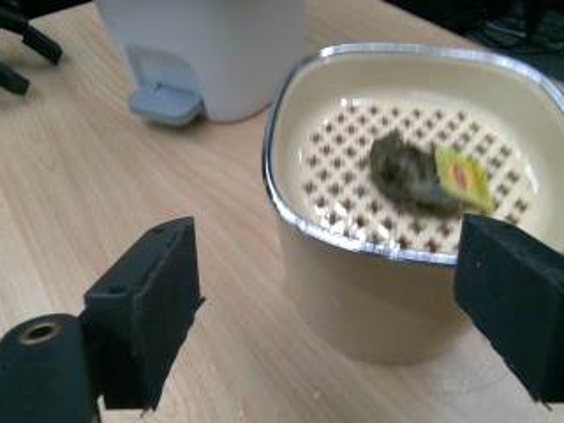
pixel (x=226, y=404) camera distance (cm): 23
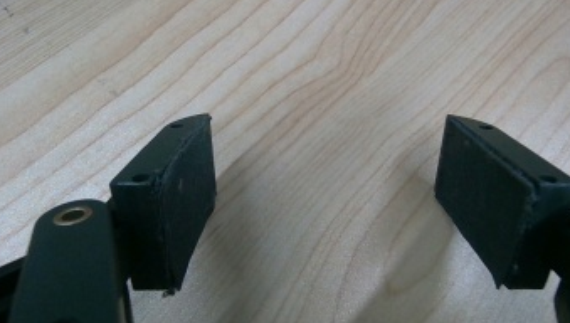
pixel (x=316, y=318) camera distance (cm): 9
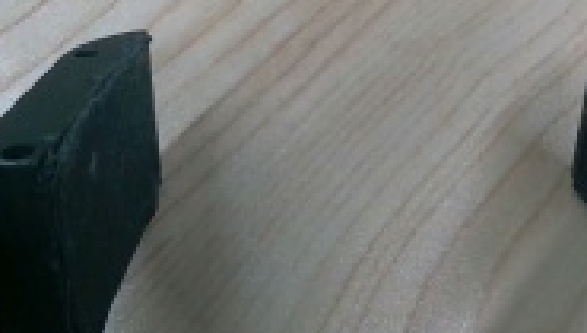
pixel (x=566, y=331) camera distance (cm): 10
